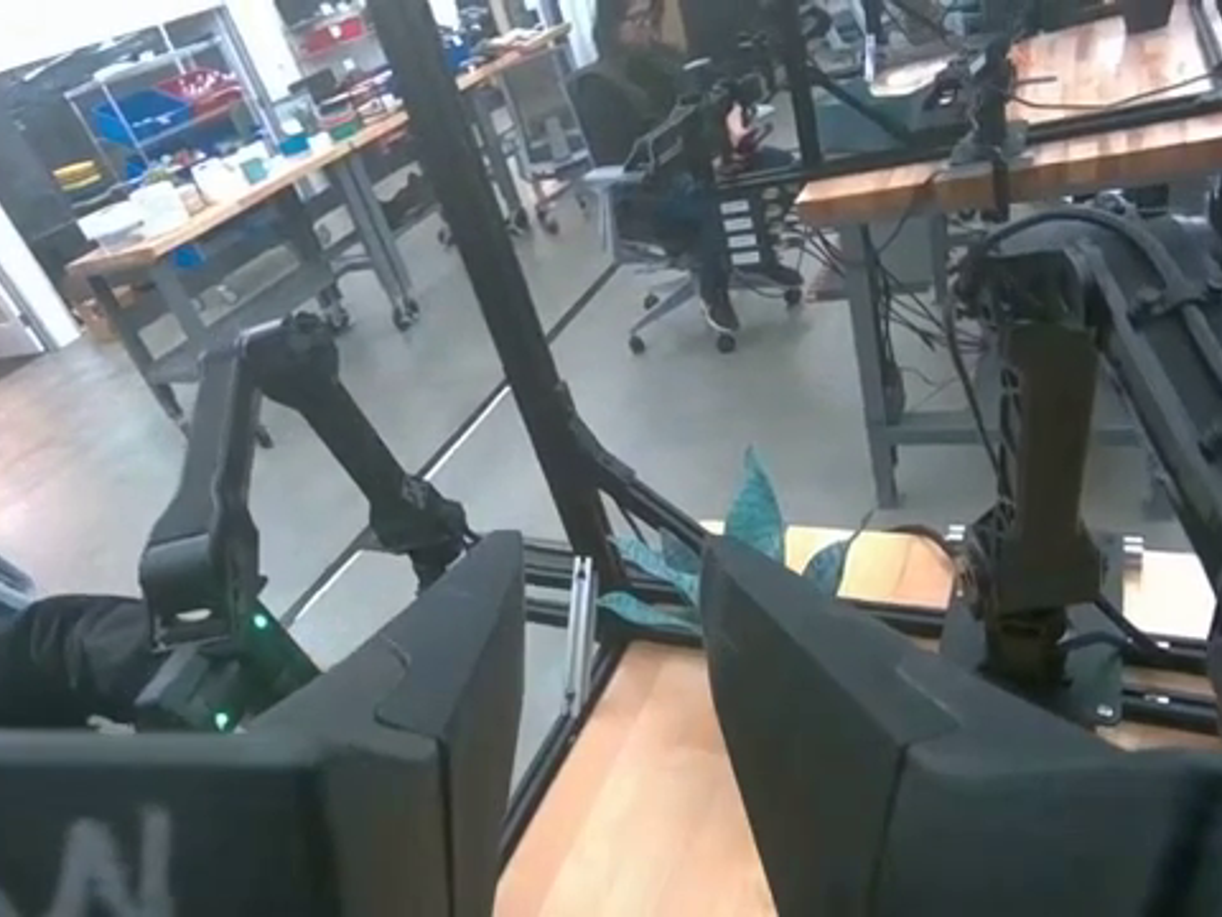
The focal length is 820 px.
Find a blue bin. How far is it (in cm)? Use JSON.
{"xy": [159, 113], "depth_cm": 497.1}
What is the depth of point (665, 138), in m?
2.038
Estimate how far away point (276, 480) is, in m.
3.666
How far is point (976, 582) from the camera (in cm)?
64.3
